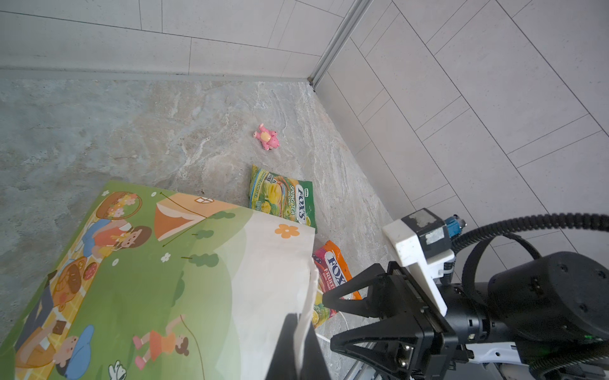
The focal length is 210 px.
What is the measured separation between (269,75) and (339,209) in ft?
1.50

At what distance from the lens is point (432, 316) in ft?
0.63

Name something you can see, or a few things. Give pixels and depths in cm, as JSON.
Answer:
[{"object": "pink pig toy", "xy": [266, 136], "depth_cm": 52.8}]

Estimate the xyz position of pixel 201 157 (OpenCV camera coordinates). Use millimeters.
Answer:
(-199, -77, 441)

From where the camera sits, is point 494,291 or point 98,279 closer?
point 98,279

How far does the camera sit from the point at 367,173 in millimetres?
780

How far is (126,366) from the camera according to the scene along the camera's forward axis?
0.14m

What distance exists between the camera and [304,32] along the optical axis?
62.1 cm

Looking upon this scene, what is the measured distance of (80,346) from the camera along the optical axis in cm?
14.8

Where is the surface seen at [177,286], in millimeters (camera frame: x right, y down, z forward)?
(-94, 66, 167)

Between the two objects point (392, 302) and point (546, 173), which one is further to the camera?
point (546, 173)

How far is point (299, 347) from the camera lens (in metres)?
0.07

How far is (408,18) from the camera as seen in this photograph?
0.57m

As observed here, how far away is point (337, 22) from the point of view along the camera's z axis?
653 millimetres

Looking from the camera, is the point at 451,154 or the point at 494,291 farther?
the point at 451,154

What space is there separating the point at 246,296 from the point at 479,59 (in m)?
0.68

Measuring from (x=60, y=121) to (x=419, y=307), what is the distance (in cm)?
56.0

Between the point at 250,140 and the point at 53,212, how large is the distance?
35.2 centimetres
